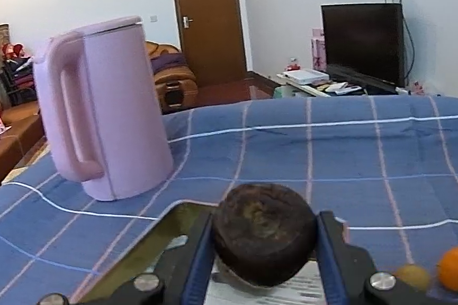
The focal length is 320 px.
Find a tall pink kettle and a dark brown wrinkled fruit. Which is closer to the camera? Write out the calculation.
Tall pink kettle: at (101, 117), depth ~ 33.2 cm
Dark brown wrinkled fruit: at (263, 224), depth ~ 10.4 cm
Depths: 10.4 < 33.2
Answer: dark brown wrinkled fruit
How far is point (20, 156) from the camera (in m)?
2.050
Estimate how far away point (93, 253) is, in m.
0.268
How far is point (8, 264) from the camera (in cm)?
23.6
